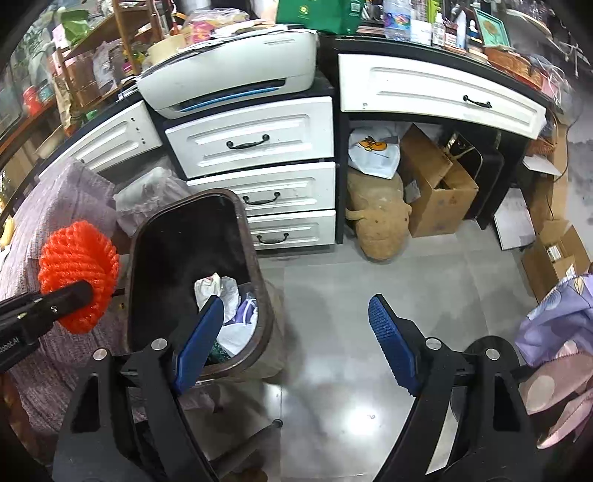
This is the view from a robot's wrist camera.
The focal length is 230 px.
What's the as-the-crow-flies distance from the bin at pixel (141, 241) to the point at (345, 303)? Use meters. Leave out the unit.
0.66
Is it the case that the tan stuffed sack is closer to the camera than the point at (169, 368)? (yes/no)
No.
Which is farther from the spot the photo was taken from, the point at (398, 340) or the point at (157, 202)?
point at (157, 202)
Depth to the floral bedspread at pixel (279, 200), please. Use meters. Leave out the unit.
Not in view.
